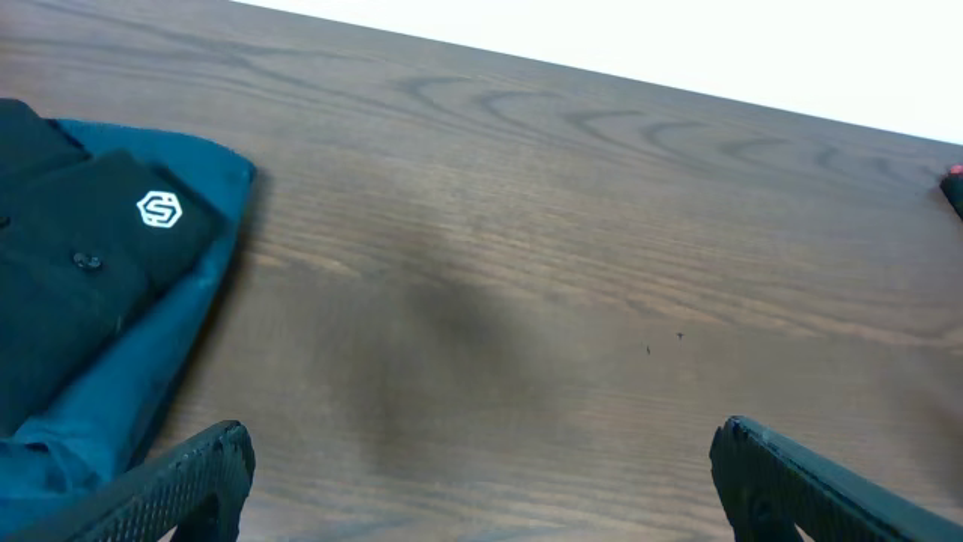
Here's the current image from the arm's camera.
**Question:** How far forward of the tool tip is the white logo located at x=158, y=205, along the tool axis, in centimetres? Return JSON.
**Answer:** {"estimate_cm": 21.0}

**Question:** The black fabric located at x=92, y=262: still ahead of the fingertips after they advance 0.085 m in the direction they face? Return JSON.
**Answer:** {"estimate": true}

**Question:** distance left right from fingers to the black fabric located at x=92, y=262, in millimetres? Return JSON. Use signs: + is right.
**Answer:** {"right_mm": -206}

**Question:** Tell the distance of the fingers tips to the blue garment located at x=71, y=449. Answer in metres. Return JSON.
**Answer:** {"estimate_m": 0.269}

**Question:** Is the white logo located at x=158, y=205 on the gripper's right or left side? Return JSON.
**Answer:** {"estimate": "left"}

